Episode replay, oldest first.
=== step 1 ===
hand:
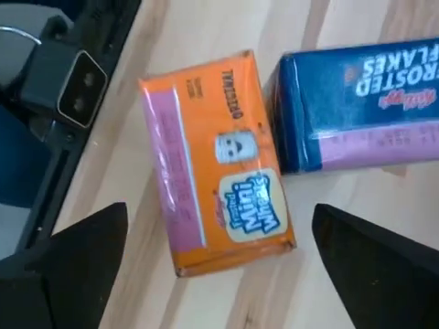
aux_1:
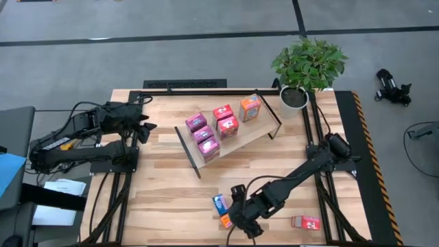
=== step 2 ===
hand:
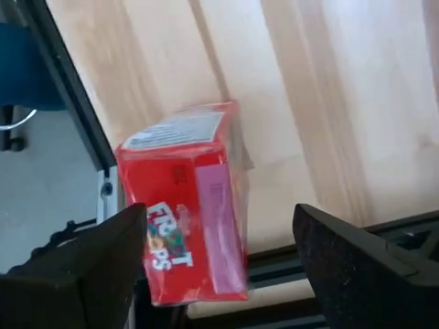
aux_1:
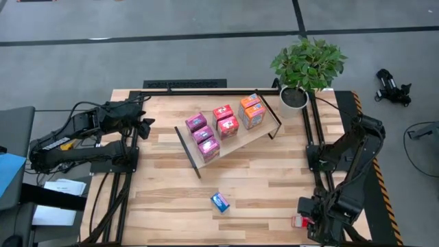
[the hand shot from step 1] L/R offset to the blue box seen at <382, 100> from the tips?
Right by 5.3cm.
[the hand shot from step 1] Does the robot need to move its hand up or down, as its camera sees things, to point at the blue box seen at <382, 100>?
Up.
